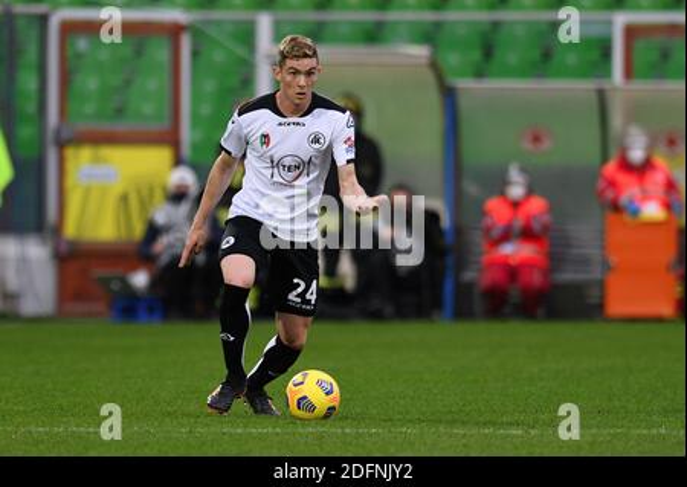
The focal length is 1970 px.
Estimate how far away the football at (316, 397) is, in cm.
999.2
